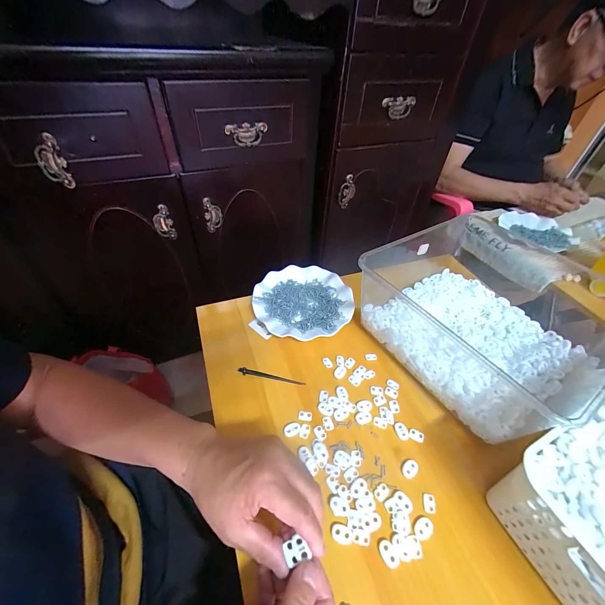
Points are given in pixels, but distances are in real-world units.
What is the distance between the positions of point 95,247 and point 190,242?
20.0 centimetres

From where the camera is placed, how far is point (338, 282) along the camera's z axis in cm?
56.7

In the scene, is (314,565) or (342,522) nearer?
(314,565)

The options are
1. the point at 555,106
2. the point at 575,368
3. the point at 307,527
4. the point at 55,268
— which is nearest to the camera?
the point at 307,527

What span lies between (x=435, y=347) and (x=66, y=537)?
0.489 meters

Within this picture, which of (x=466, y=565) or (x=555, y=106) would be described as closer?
(x=466, y=565)

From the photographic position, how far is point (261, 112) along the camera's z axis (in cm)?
59.0

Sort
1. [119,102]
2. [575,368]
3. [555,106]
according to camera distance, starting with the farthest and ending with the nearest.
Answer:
[555,106]
[119,102]
[575,368]

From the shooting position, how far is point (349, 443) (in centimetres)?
37.3

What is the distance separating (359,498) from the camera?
329 mm

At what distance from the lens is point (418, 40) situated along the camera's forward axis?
0.589m

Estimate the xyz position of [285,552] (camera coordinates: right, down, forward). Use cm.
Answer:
(-1.4, 21.6, 24.7)

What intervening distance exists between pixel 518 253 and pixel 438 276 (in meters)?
0.279

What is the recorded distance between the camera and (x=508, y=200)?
87.3 cm

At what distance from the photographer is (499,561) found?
30.0 cm

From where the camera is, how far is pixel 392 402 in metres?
0.415

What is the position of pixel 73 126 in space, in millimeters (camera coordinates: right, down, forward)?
(-386, -296, 481)

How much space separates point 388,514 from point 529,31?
134.0 cm

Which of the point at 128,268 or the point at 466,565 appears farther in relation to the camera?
the point at 128,268

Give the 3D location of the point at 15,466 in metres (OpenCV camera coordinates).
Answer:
(-0.267, 0.153, 0.265)

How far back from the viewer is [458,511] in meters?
0.327

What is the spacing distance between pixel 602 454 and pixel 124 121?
2.712 ft

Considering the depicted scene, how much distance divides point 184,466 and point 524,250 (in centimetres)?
82.5
